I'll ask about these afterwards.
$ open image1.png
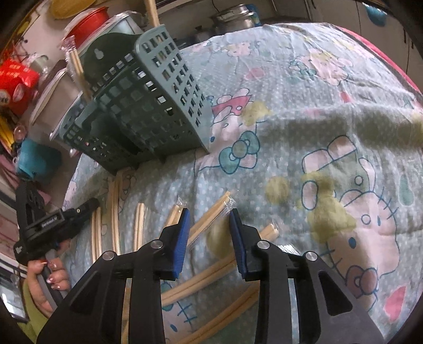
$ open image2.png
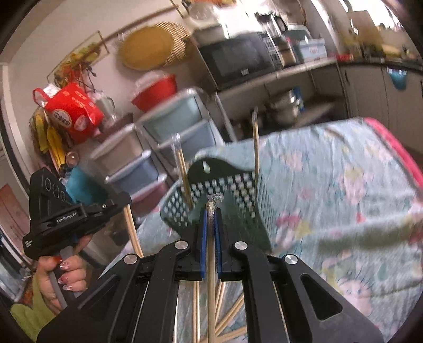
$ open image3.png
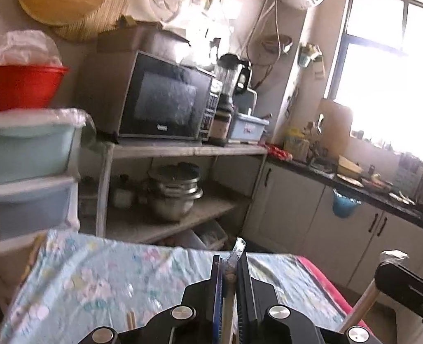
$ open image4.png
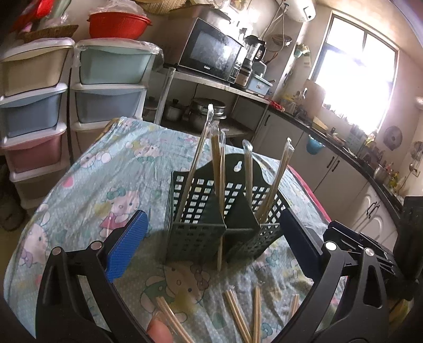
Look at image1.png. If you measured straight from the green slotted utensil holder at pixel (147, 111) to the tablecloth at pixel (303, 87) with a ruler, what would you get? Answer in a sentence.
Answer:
As the crow flies, the green slotted utensil holder at pixel (147, 111) to the tablecloth at pixel (303, 87) is 0.169 m.
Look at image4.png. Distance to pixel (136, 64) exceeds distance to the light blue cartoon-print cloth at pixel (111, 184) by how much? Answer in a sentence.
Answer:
Depth-wise, pixel (136, 64) exceeds the light blue cartoon-print cloth at pixel (111, 184) by 0.202 m.
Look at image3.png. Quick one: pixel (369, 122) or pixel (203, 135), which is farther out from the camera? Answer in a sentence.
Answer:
Checking pixel (203, 135) against pixel (369, 122), the farther from the camera turns out to be pixel (369, 122).
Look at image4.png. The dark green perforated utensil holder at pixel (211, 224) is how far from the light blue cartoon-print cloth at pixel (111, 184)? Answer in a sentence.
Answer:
A string stretched from the light blue cartoon-print cloth at pixel (111, 184) to the dark green perforated utensil holder at pixel (211, 224) would measure 0.236 m.
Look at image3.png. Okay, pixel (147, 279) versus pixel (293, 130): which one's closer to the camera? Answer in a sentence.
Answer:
Of pixel (147, 279) and pixel (293, 130), nearest the camera position is pixel (147, 279).
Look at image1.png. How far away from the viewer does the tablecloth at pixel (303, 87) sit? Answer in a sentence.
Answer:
In camera coordinates, the tablecloth at pixel (303, 87) has a depth of 0.145 m.
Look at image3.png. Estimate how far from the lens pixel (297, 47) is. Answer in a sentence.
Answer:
Along the camera's viewing axis, pixel (297, 47) is 1.718 m out.
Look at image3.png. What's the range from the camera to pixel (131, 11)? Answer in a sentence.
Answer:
Relative to the camera, pixel (131, 11) sits at a depth of 0.904 m.
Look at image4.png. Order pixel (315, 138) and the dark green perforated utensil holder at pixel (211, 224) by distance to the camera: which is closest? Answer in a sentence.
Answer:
Looking at pixel (315, 138) and the dark green perforated utensil holder at pixel (211, 224), the camera sits closer to the dark green perforated utensil holder at pixel (211, 224).
